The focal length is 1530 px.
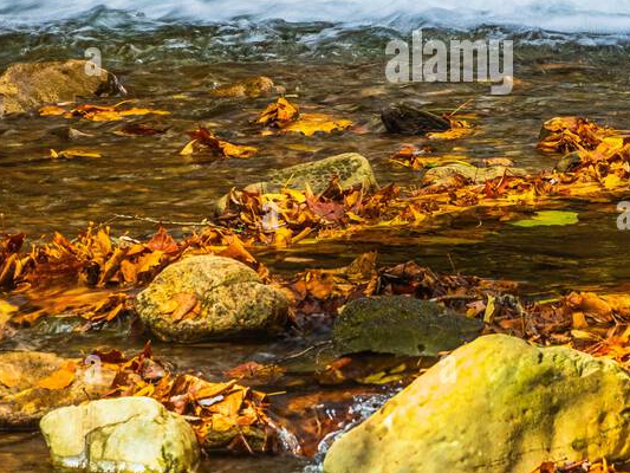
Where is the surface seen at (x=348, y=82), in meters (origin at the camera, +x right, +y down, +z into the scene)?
(0.18, -0.85, 8.44)

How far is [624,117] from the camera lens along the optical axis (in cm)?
733

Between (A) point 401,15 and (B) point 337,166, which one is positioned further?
(A) point 401,15

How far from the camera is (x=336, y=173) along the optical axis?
5995 mm

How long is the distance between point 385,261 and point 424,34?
4.76 meters

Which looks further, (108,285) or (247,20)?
(247,20)

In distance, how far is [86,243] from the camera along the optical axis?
5.24m

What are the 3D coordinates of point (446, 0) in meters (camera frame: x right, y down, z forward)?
(0.92, -1.66, 10.63)

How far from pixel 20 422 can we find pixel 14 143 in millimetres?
3498

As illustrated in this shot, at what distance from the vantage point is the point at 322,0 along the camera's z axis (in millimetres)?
10777

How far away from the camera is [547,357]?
135 inches

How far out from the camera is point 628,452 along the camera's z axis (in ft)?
11.0

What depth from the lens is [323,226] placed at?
5.64 meters

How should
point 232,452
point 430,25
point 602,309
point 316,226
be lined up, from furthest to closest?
point 430,25 > point 316,226 > point 602,309 > point 232,452

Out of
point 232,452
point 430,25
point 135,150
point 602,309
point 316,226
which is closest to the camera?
point 232,452

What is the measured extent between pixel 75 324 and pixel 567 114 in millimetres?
3572

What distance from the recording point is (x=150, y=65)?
8.97 meters

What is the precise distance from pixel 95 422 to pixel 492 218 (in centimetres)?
235

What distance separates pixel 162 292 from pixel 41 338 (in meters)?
0.37

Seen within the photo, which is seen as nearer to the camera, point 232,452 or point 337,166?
point 232,452

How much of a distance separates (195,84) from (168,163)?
1.72 meters

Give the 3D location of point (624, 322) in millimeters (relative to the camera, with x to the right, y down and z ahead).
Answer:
(872, 243, 4272)

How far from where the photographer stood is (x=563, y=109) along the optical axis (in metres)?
7.60
